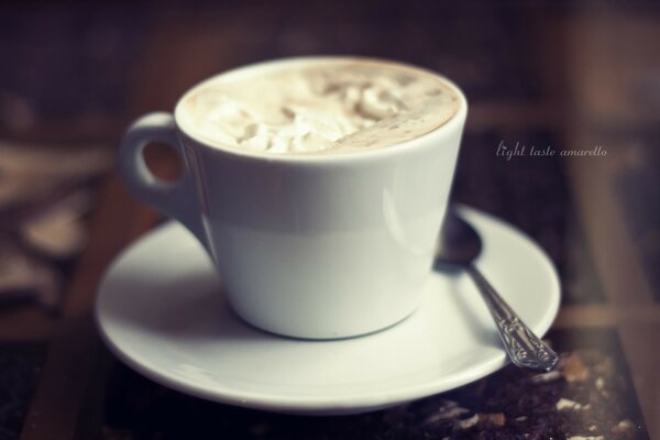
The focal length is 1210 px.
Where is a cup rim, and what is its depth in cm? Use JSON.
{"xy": [328, 156], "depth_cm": 34.5}
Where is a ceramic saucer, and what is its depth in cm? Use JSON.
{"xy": [314, 373], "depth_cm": 35.9}
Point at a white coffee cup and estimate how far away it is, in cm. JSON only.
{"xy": [307, 222], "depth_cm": 35.7}
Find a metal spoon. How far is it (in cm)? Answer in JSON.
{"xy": [504, 316], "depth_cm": 37.7}
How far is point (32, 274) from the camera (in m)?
0.461
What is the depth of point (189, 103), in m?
0.390
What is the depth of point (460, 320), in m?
0.383
